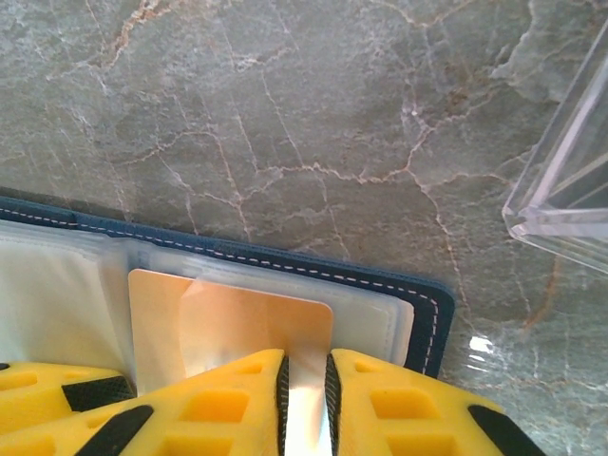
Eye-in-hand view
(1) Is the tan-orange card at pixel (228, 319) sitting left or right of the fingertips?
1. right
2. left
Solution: 2. left
